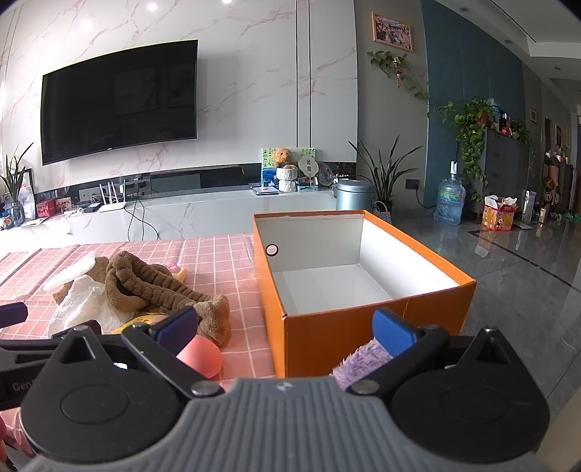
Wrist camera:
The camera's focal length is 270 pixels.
The distance from the camera to point x=301, y=51 is 1.58 m.
The distance from the camera to point x=185, y=301 comes out to 0.34 m.
Depth-wise, point x=468, y=227 exceeds point x=152, y=220 by 0.54 m.
The distance of point x=299, y=214 from point x=468, y=227 is about 2.27 m.
Point x=299, y=214 lies at roughly 0.47 m from the camera.
Relative to the camera, point x=177, y=134 sits at a depth of 1.51 m.
The estimated depth of point x=77, y=188 from the camera is 1.51 m.
